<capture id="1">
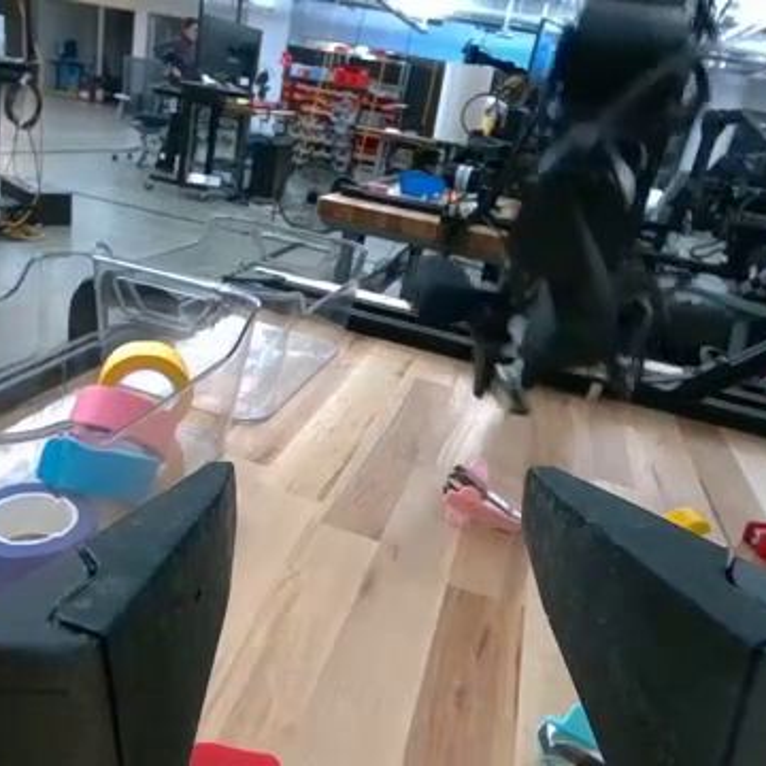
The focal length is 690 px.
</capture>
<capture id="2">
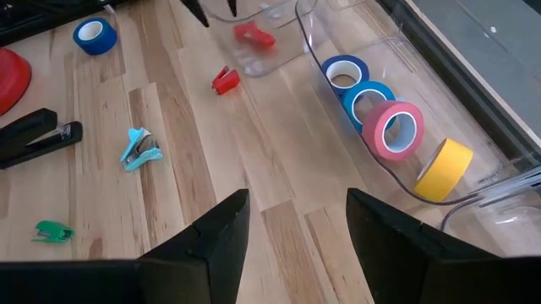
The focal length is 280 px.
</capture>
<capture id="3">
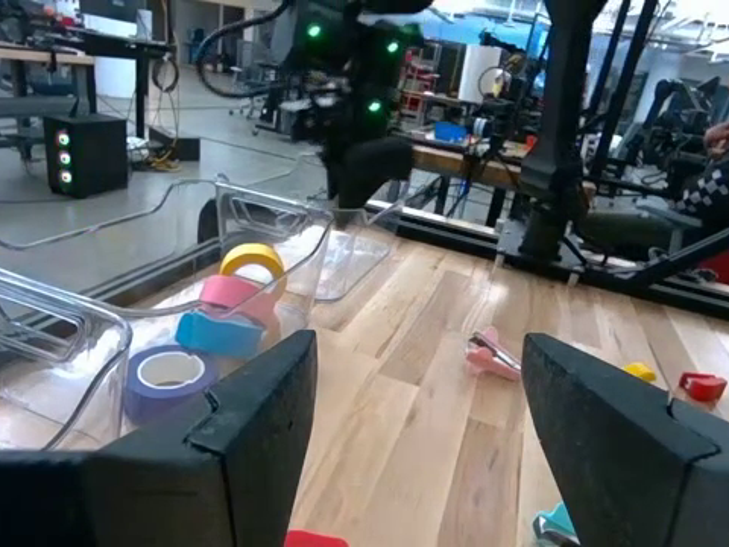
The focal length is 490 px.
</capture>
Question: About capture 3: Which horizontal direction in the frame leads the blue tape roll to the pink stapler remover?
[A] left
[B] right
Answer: B

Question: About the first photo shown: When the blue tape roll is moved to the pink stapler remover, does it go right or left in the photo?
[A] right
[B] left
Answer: A

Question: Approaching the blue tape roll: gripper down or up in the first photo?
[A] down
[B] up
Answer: A

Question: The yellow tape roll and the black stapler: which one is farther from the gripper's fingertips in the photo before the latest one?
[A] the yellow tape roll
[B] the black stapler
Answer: B

